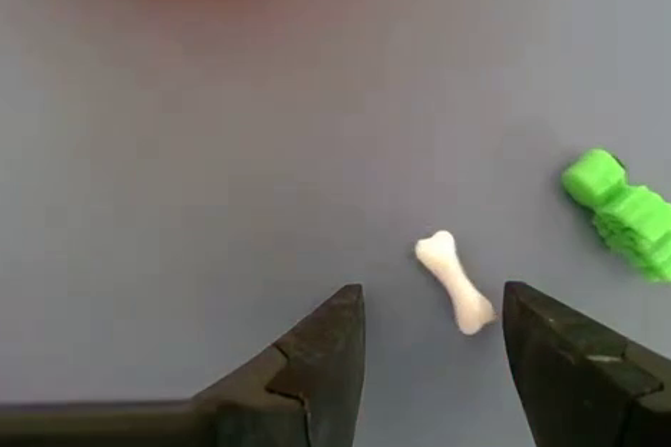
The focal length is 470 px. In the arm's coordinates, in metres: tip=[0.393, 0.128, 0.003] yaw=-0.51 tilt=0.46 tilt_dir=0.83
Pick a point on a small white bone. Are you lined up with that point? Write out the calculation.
Small white bone: at (453, 282)
Where the gripper would land: (428, 309)
Error right in the picture ~ 0.006 m
Error up in the picture ~ 0.007 m
Picture right, in the arm's axes = (cos(yaw), sin(yaw)) = (cos(-0.51), sin(-0.51)) = (0.873, -0.488)
Picture up, in the arm's axes = (-sin(yaw), cos(yaw)) = (0.488, 0.873)
Move = error right * picture right + error up * picture up = 0.006 * (0.873, -0.488) + 0.007 * (0.488, 0.873) = (0.009, 0.003) m
Target = tip + move = (0.393, 0.128) + (0.009, 0.003) = (0.402, 0.131) m
Length of the move = sqrt(0.009**2 + 0.003**2) = 0.009 m
Lined up (within 0.02 m)? 0.009 < 0.02, so yes
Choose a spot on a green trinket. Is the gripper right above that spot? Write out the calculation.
Green trinket: at (630, 214)
Where the gripper would land: (428, 309)
Error right in the picture ~ 0.043 m
Error up in the picture ~ 0.022 m
Picture right, in the arm's axes = (cos(yaw), sin(yaw)) = (cos(-0.51), sin(-0.51)) = (0.873, -0.488)
Picture up, in the arm's axes = (-sin(yaw), cos(yaw)) = (0.488, 0.873)
Move = error right * picture right + error up * picture up = 0.043 * (0.873, -0.488) + 0.022 * (0.488, 0.873) = (0.048, -0.002) m
Target = tip + move = (0.393, 0.128) + (0.048, -0.002) = (0.441, 0.126) m
Length of the move = sqrt(0.048**2 + (-0.002)**2) = 0.048 m
Lined up (within 0.02 m)? 0.048 >= 0.02, so no
